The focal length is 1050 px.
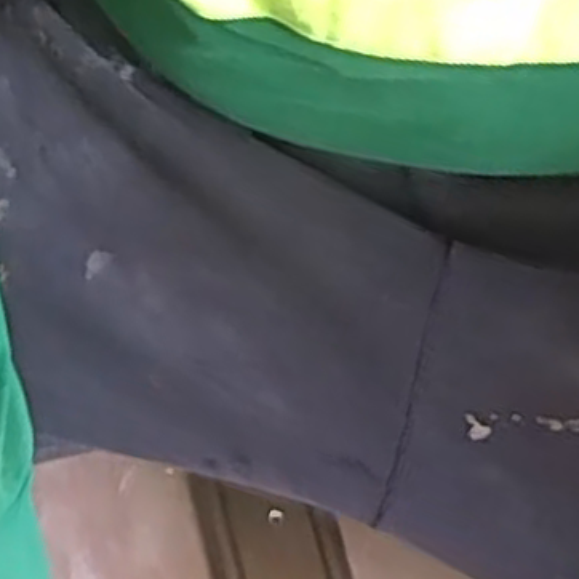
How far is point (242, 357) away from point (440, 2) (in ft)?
0.42

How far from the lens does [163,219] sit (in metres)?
0.36

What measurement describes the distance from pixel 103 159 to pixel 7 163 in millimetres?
33

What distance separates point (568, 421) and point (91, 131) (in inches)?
7.54

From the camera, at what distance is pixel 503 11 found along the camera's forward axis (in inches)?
11.31

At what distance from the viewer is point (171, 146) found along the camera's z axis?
1.222 ft

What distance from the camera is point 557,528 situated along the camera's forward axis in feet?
1.15

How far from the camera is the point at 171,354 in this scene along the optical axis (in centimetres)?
34.7

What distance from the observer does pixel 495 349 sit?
1.171 ft

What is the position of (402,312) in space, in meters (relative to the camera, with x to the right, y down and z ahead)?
(0.038, 0.008, 0.356)

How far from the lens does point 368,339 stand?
352 millimetres

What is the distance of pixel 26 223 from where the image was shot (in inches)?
13.97

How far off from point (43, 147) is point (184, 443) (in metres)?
0.12

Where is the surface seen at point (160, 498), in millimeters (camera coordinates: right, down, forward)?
(-61, 98, 488)

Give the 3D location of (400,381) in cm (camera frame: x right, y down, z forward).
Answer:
(3.7, 3.1, 35.4)

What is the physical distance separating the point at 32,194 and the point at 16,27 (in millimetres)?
65

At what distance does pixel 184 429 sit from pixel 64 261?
2.74 inches

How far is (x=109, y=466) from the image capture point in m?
0.49
